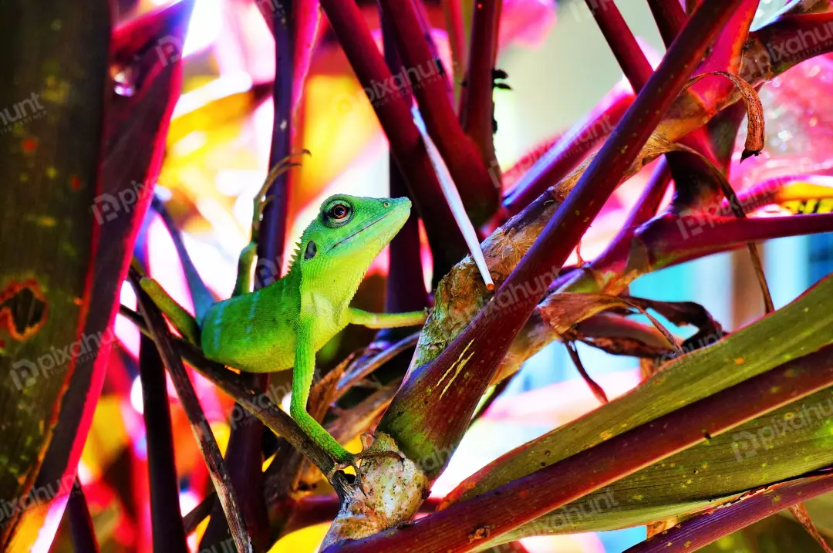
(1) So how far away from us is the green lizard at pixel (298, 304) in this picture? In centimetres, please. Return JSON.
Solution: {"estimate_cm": 25.5}
